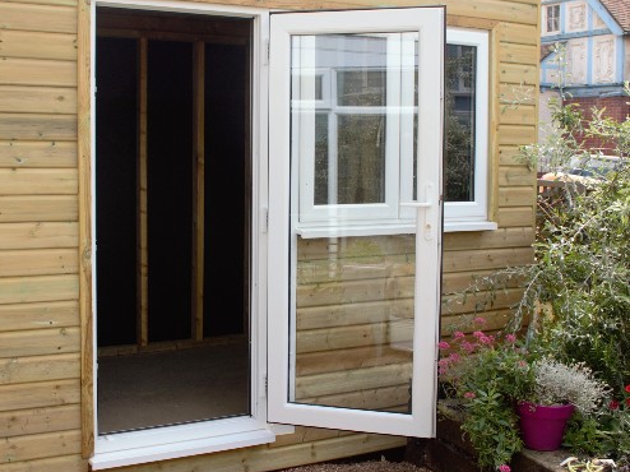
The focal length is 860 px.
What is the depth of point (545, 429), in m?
3.65
